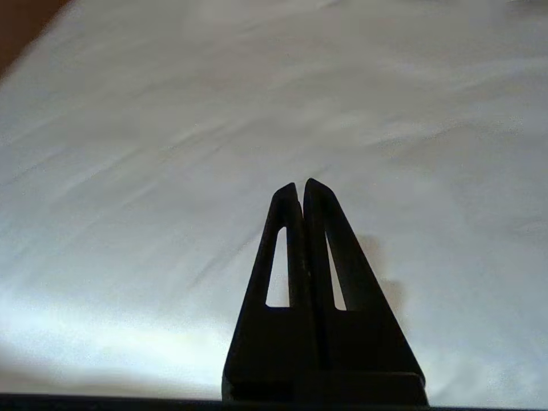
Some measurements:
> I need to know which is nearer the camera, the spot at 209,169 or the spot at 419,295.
The closer one is the spot at 419,295.
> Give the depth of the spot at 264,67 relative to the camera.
693 mm.
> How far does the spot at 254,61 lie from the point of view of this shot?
I'd estimate 711 mm.
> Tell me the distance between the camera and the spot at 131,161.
The camera is 596 mm from the spot at 131,161.
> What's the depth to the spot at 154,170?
About 575 mm from the camera.
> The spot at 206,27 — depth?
About 798 mm.
